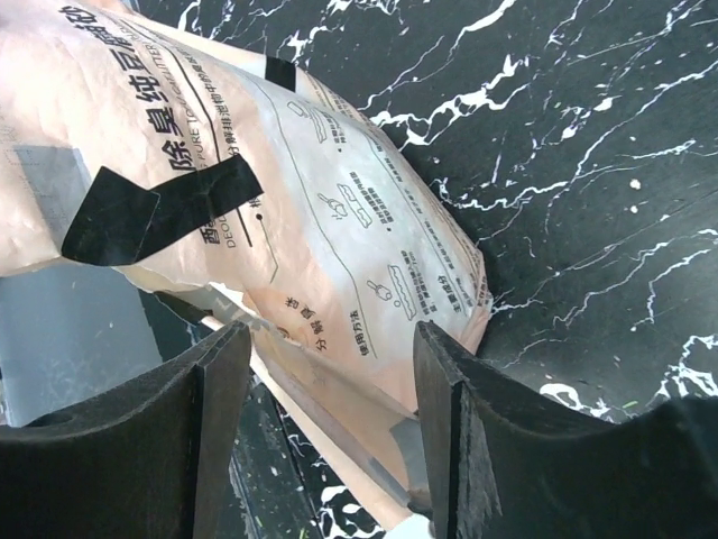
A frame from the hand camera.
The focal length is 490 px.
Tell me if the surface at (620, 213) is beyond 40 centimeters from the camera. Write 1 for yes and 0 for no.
0
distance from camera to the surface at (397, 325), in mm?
192 millimeters
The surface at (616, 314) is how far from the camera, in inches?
10.2 inches
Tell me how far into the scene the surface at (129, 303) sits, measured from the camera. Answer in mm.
516 millimeters
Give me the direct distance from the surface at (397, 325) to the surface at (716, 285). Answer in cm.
16.4 centimeters
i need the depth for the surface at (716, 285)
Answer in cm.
23.4 centimeters
